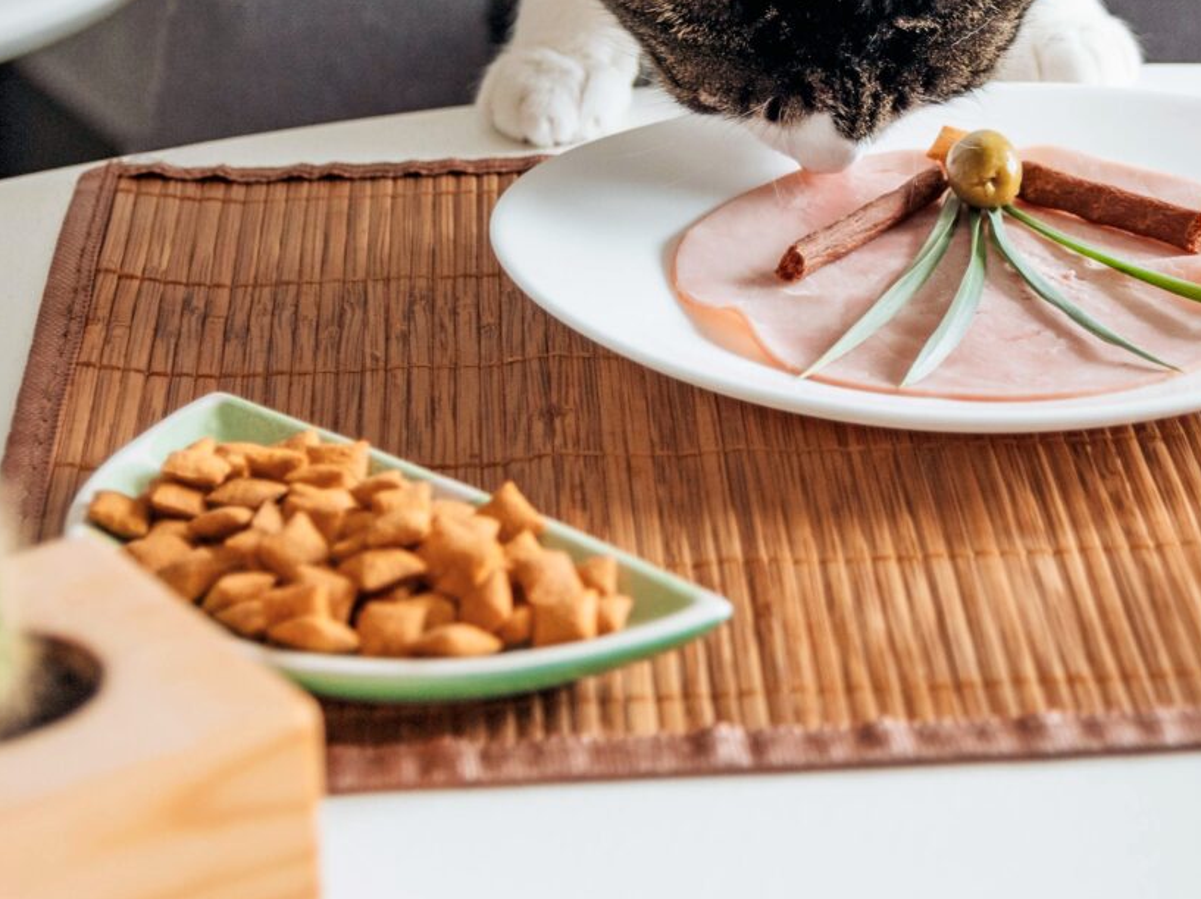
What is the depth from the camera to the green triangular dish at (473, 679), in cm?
64.1
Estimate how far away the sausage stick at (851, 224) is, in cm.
89.8
